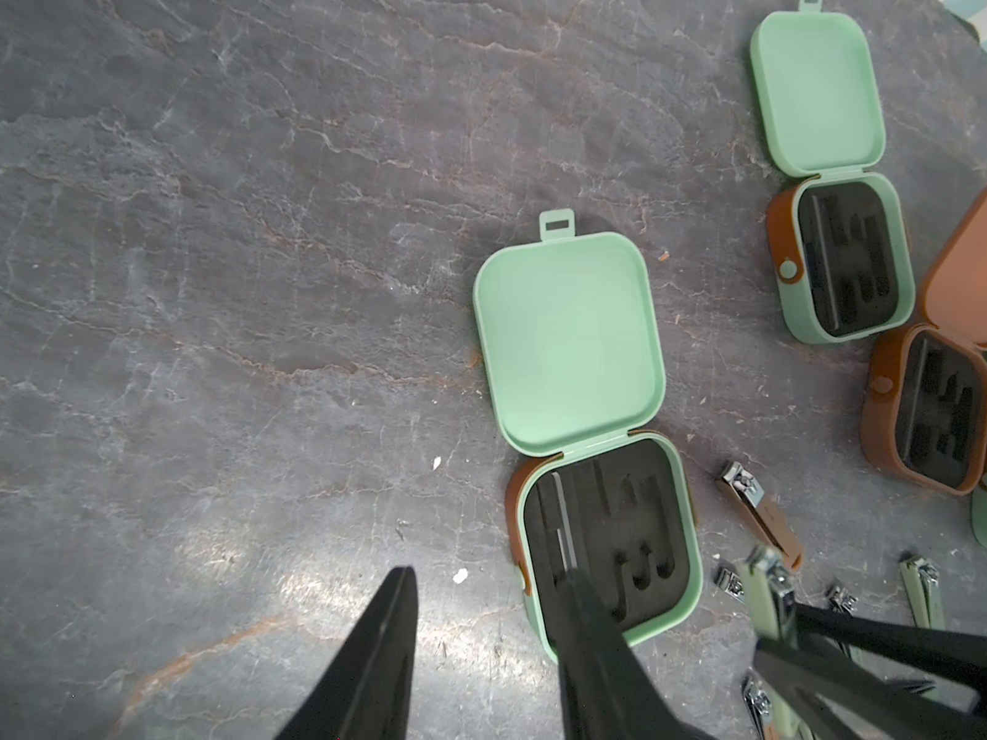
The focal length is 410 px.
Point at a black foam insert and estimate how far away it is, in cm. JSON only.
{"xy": [842, 211], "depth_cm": 29.8}
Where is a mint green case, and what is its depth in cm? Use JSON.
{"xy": [562, 291], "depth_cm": 23.1}
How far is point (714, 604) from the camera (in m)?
0.27
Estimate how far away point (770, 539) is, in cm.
27.3
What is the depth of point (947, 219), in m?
0.35
